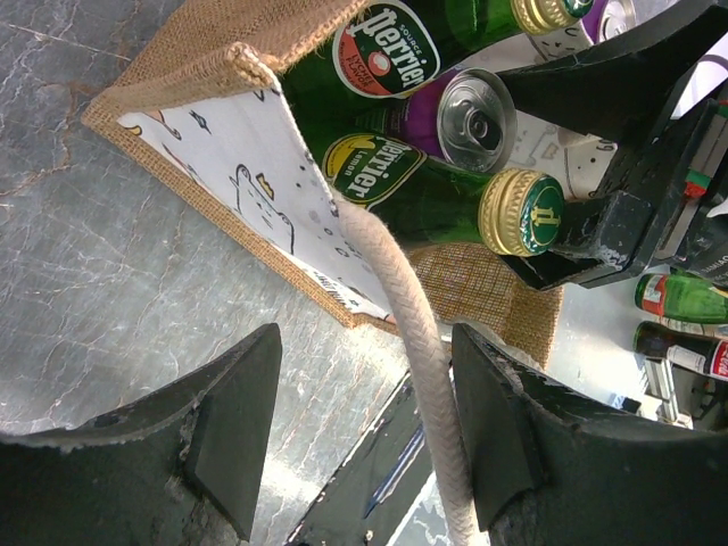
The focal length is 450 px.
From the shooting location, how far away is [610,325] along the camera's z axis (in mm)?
657

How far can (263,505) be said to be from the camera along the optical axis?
0.33 meters

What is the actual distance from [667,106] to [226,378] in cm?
19.8

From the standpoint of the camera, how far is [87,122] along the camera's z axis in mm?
210

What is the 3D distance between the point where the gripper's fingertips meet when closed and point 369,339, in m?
0.21

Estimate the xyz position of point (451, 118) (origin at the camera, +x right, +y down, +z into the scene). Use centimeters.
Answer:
(3.8, -7.2, 20.8)

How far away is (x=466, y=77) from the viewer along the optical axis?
0.21 metres

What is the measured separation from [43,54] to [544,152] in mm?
252

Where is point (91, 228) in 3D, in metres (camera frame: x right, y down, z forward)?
(-0.141, -0.022, 0.222)

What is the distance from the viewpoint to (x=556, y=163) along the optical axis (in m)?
0.25

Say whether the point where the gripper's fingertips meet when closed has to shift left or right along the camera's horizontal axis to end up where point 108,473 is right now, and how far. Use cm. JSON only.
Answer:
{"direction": "left", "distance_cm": 2.7}

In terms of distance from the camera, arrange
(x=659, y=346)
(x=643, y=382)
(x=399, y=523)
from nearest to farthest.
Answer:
(x=399, y=523) → (x=659, y=346) → (x=643, y=382)

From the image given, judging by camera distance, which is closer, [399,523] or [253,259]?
[253,259]

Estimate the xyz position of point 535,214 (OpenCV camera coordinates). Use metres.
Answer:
(0.050, -0.018, 0.135)

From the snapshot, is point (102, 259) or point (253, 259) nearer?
point (102, 259)

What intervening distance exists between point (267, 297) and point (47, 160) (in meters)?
0.14

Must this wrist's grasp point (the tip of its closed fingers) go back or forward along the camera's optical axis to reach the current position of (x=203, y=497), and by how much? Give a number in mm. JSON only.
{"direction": "back", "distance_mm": 72}

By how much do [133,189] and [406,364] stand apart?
0.846 feet

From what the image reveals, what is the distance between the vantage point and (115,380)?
24.3 centimetres

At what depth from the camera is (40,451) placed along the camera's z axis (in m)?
0.04

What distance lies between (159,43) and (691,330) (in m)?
0.80

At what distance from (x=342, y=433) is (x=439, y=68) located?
28.9cm

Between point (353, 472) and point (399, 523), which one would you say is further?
point (399, 523)

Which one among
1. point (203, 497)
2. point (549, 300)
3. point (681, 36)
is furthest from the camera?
point (549, 300)

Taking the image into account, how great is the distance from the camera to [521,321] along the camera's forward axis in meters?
0.23

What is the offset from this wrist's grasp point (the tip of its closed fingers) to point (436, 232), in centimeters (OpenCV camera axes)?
(2.6, -3.4, 1.3)

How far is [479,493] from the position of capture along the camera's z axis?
0.11 metres
